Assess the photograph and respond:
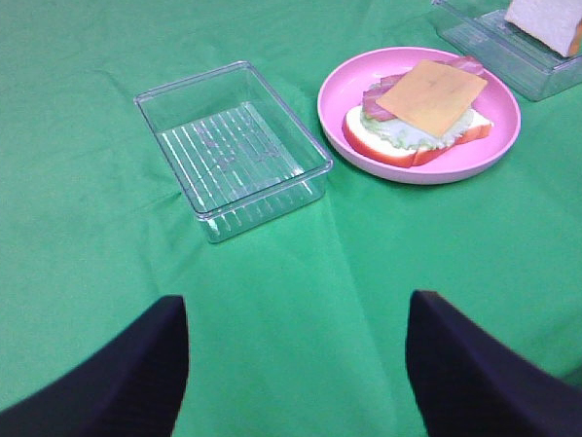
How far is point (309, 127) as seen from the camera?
532 millimetres

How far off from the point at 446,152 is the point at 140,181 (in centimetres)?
31.6

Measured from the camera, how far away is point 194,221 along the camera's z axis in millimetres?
456

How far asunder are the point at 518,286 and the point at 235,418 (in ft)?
0.820

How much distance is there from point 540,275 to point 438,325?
360 mm

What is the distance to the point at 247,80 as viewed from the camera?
543 mm

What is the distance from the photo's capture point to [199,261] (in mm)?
428

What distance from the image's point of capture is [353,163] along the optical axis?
18.99 inches

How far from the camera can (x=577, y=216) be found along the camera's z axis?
447 mm

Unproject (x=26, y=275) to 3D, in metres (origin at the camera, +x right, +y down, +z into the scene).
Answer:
(-0.229, 0.049, 0.424)

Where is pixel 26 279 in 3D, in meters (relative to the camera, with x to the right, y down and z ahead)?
(-0.227, 0.052, 0.422)

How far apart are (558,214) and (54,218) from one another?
473 millimetres

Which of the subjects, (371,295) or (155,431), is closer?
(155,431)

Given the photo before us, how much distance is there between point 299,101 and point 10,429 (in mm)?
526

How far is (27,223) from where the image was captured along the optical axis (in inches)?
18.12

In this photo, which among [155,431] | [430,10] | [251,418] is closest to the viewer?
[155,431]

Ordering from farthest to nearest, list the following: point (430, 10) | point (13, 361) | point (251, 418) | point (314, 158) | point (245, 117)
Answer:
point (430, 10), point (245, 117), point (314, 158), point (13, 361), point (251, 418)

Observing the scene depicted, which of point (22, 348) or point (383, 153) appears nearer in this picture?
point (22, 348)

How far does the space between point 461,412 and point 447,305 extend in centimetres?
2.5

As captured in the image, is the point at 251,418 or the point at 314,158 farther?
the point at 314,158

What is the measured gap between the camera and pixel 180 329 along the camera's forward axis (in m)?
0.113

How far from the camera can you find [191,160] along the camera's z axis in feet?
1.667

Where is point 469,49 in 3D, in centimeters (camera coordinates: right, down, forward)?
(22.8, -21.6, 60.9)
